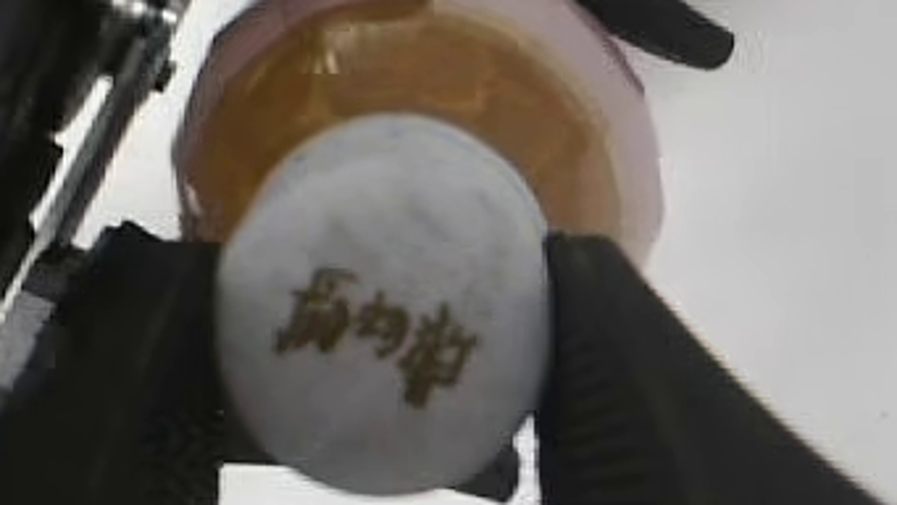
need width of the cap
A: 13 millimeters B: 28 millimeters
-> B: 28 millimeters
What's the distance from my viewpoint to the cap?
A: 215 millimeters B: 846 millimeters C: 108 millimeters D: 426 millimeters
-> C: 108 millimeters
